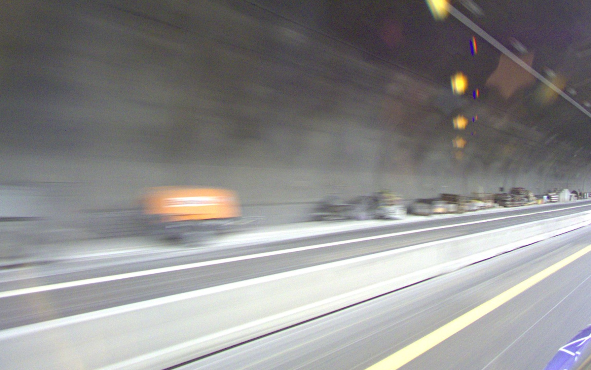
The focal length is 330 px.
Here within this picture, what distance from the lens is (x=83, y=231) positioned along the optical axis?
852cm

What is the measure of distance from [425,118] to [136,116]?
13.5 m

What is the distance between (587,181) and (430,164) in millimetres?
45391

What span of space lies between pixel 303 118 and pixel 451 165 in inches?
509

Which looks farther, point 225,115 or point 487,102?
point 487,102

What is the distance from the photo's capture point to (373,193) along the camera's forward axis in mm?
16192

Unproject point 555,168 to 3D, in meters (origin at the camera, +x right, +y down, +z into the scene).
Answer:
(28.53, -1.69, 36.09)

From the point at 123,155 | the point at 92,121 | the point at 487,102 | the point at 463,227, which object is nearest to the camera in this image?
the point at 92,121

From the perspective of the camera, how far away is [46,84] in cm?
786

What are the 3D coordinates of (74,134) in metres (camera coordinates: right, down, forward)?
(-5.55, -1.21, 8.50)

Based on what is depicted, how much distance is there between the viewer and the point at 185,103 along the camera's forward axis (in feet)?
32.3

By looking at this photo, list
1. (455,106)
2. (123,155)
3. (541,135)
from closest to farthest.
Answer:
(123,155), (455,106), (541,135)

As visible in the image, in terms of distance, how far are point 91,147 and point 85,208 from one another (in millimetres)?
1518

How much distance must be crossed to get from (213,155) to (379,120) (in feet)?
26.1

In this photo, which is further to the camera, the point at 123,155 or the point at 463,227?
the point at 463,227

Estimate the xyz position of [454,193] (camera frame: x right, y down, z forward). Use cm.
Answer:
(915, 48, 1903)

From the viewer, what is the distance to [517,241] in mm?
7983

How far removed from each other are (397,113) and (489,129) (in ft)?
32.8

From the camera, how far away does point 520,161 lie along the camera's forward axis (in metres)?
28.4

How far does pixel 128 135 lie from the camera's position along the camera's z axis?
9.26 metres

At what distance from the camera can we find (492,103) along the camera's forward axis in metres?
19.0

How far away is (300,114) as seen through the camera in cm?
1249

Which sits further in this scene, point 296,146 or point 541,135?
point 541,135
